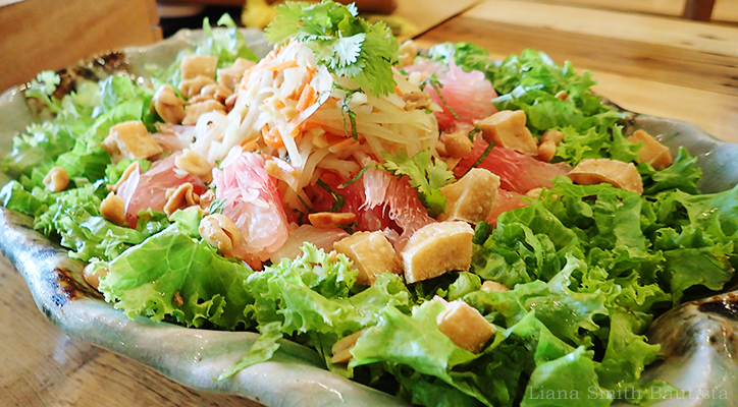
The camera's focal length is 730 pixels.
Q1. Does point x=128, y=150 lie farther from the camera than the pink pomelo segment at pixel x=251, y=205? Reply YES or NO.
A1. YES

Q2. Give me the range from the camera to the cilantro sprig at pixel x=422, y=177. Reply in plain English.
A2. From the lens, the cilantro sprig at pixel x=422, y=177 is about 28.6 cm away.

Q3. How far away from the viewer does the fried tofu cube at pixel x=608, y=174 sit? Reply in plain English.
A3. Relative to the camera, the fried tofu cube at pixel x=608, y=174 sits at a depth of 30.5 cm.

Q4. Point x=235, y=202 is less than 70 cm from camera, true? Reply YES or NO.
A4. YES

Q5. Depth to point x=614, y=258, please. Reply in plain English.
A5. Point x=614, y=258 is at a depth of 26.6 cm.

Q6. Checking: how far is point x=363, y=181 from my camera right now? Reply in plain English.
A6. Relative to the camera, point x=363, y=181 sits at a depth of 28.5 cm.

